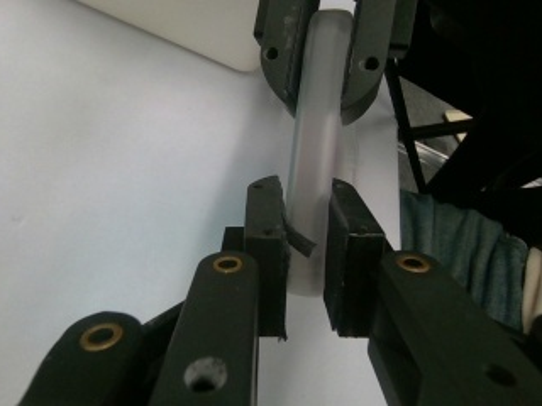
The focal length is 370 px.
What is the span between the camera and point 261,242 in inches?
3.17

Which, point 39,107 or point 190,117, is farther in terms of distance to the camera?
point 190,117

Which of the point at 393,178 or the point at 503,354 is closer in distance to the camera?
the point at 503,354

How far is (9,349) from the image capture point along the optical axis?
16.5cm

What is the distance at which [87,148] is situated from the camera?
22.7 cm

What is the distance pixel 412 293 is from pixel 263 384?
16.4 centimetres

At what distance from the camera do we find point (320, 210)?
105 millimetres

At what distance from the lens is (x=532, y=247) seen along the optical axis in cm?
35.0

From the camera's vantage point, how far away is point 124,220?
0.705 ft

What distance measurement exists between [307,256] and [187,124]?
196mm

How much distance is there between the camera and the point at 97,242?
0.203 m

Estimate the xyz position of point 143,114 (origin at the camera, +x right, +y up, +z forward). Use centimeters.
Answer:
(-9.0, 6.3, 25.5)

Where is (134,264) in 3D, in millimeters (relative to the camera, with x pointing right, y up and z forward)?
(-77, -35, 205)

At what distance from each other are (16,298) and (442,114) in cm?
165.8

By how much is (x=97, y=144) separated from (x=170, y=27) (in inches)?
4.57

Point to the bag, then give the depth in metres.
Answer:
(310,190), 0.105 metres

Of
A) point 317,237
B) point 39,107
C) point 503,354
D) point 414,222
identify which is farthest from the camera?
point 414,222

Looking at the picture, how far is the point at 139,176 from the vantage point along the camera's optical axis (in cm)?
23.2
